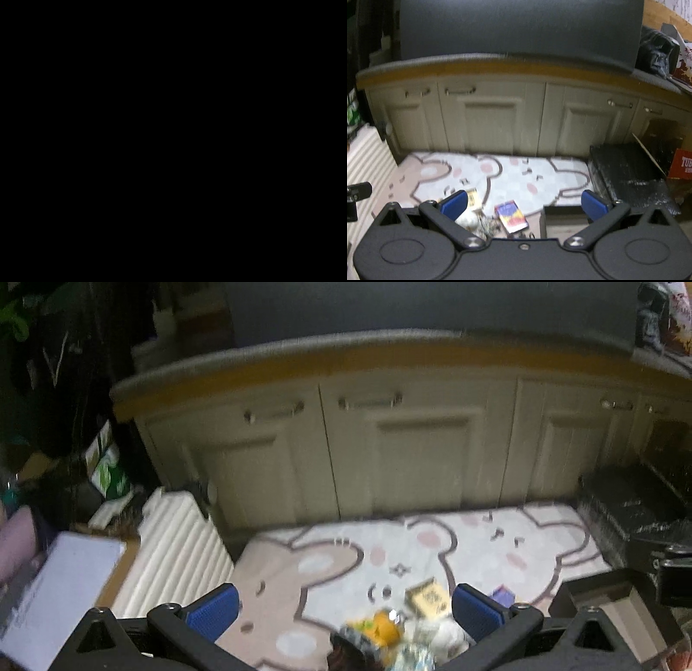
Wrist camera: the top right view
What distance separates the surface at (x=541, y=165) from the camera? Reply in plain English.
Looking through the camera, the surface at (x=541, y=165) is about 62.5cm away.

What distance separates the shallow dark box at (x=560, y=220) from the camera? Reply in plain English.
Looking through the camera, the shallow dark box at (x=560, y=220) is about 43.5cm away.

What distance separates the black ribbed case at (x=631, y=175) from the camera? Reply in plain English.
Looking through the camera, the black ribbed case at (x=631, y=175) is about 47.5cm away.

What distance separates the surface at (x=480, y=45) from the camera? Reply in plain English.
Looking through the camera, the surface at (x=480, y=45) is about 41.2cm away.

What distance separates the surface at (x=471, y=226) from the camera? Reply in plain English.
Looking through the camera, the surface at (x=471, y=226) is about 38.2cm away.

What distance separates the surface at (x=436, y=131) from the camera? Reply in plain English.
Looking through the camera, the surface at (x=436, y=131) is about 61.7cm away.

